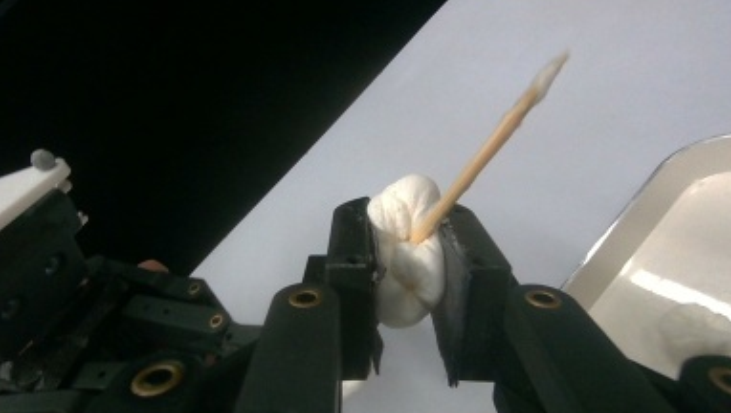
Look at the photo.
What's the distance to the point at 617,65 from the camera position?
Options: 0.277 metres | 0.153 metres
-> 0.277 metres
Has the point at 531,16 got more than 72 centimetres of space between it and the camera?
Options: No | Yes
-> No
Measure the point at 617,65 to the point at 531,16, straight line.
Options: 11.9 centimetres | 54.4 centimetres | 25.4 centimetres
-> 11.9 centimetres
